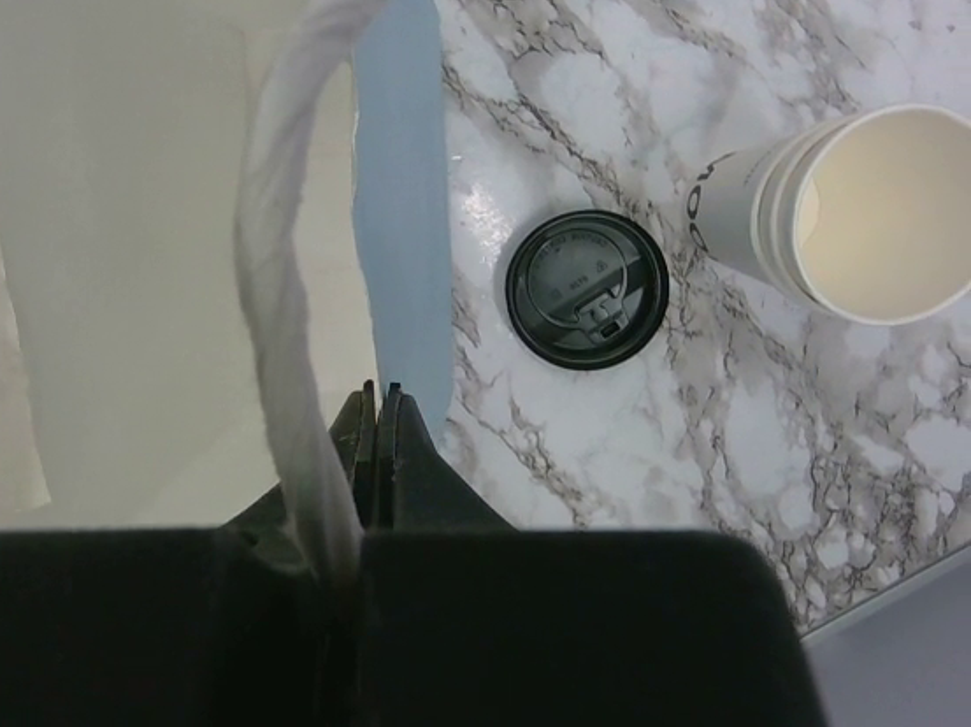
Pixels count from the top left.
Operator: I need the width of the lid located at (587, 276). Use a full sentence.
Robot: The estimated width of the lid located at (587, 276) is 9.3 centimetres.
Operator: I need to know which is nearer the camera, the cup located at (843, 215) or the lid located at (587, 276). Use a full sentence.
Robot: Out of the cup located at (843, 215) and the lid located at (587, 276), closest to the camera is the cup.
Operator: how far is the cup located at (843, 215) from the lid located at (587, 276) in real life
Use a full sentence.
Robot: Measured in 3D, the distance from the lid located at (587, 276) to the cup located at (843, 215) is 13.3 centimetres.
